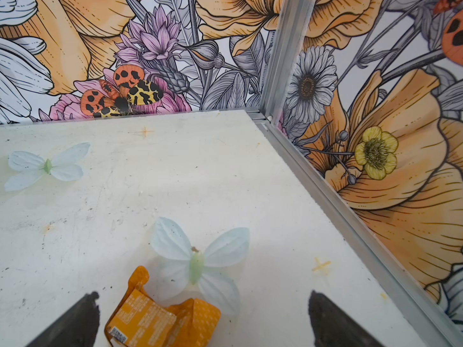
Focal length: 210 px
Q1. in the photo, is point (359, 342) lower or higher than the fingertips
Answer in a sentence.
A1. In the photo, point (359, 342) appears lower than the fingertips.

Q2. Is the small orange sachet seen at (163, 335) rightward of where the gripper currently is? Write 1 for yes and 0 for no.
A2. 0

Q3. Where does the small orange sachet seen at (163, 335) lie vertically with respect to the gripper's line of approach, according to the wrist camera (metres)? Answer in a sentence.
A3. According to the wrist camera, the small orange sachet seen at (163, 335) sits relative to the claw's center line at 0.072 m down.

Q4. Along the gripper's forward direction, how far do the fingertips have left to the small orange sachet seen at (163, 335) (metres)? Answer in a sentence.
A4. The forward distance from the fingertips along the gripper's axis to the small orange sachet seen at (163, 335) is 0.030 m.

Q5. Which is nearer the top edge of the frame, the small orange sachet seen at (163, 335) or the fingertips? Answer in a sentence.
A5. The fingertips are closer to the top edge than the small orange sachet seen at (163, 335).

